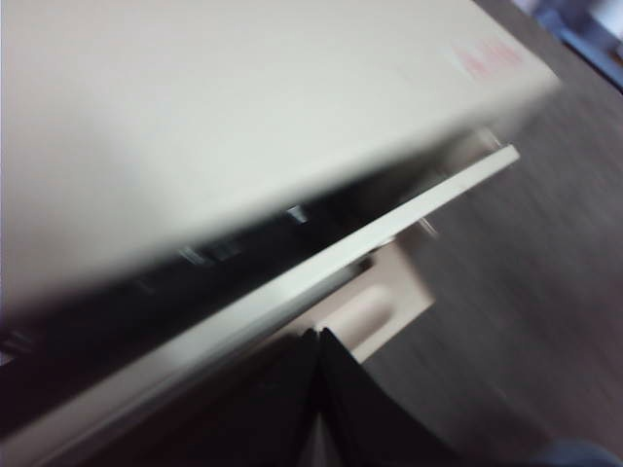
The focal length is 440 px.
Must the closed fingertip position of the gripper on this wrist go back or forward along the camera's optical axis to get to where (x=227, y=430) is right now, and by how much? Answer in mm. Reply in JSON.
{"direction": "back", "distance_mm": 47}

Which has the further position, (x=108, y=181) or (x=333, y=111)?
(x=333, y=111)

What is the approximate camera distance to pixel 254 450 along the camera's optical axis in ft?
0.229

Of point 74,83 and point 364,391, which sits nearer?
point 364,391

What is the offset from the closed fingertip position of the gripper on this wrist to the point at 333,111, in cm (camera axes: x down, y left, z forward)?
(-7.1, -0.4, 2.6)

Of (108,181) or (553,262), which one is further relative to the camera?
(553,262)

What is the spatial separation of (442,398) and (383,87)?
263mm

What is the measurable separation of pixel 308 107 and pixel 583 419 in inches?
14.84

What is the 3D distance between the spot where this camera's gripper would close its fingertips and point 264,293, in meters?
0.021

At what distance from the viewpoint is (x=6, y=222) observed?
3.84 inches

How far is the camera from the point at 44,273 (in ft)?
0.311

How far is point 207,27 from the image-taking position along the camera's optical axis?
0.153 m

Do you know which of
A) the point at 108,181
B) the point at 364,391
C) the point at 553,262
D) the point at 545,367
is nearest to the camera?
the point at 364,391

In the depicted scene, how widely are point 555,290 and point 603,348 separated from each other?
0.067m

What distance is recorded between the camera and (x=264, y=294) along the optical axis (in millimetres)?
123

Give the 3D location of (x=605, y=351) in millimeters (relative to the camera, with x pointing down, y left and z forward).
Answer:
(112, -272, 422)

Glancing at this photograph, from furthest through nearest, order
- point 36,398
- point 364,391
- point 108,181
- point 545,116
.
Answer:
1. point 545,116
2. point 36,398
3. point 108,181
4. point 364,391

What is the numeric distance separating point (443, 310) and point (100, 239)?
33.2 cm

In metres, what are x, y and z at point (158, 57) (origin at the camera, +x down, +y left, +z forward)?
(-0.055, 0.050, 0.138)

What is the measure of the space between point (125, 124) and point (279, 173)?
0.044 m

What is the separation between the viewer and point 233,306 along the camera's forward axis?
118 mm

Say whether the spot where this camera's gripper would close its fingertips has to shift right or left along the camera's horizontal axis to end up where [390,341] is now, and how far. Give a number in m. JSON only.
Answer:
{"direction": "right", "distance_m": 0.056}

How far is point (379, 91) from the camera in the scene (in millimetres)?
163

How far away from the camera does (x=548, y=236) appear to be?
1.585 ft

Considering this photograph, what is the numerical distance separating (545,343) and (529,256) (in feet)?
0.311

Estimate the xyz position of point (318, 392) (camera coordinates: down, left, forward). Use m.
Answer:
(0.040, 0.000, 0.111)

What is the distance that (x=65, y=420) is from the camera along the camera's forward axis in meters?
0.096
